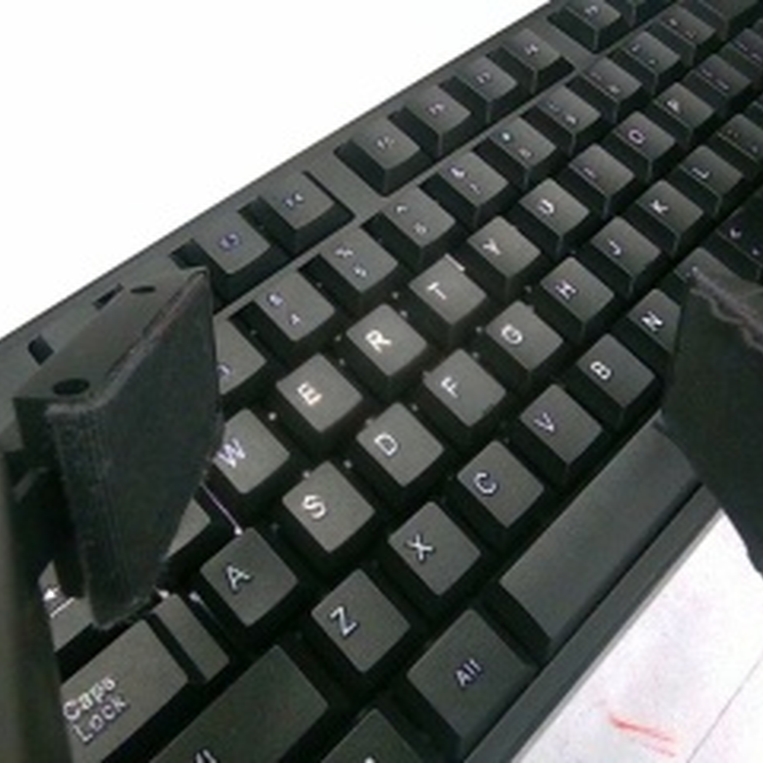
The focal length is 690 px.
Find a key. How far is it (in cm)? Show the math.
Location: (468, 675)
Endpoints: (423, 724), (504, 643)
Size in pixels = √((504 − 423)² + (724 − 643)²) = 115 px
Physical size ≈ 2.0 cm
Distance = focal length × physical size ÷ size in pixels = 690 × 2.0 ÷ 115 = 12.0 cm
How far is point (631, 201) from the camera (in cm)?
17.8
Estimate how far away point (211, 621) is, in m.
0.123
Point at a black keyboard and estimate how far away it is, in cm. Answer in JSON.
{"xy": [449, 507], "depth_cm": 13.7}
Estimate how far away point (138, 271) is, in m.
0.149
